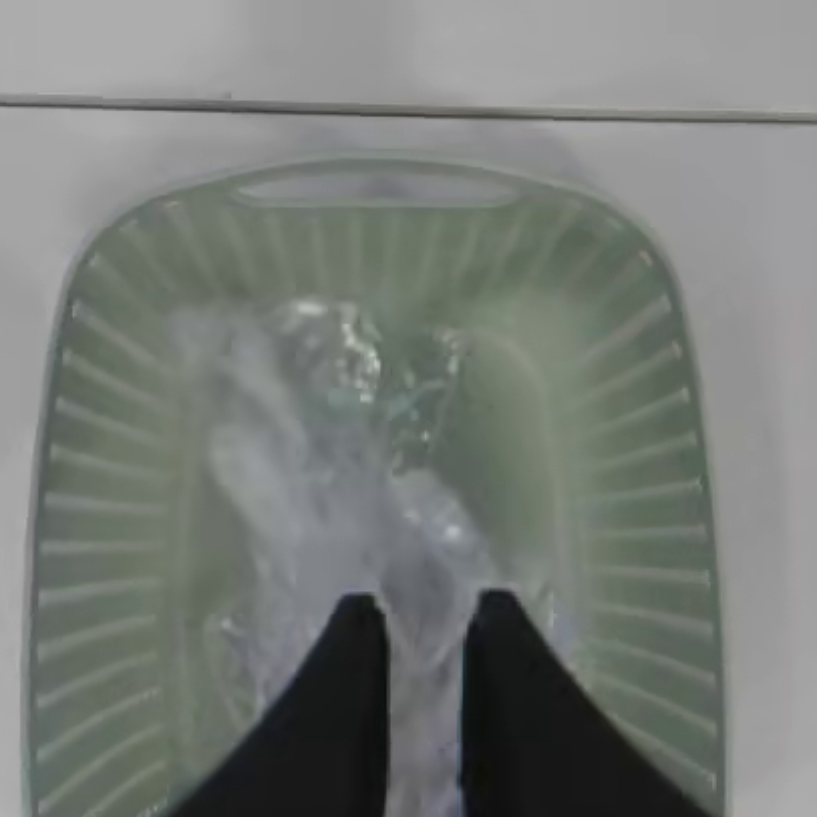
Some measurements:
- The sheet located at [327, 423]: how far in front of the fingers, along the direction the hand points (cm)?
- approx. 18.7 centimetres
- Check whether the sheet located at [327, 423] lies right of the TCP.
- no
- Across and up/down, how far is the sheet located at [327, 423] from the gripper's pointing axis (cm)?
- left: 2.6 centimetres / down: 6.0 centimetres
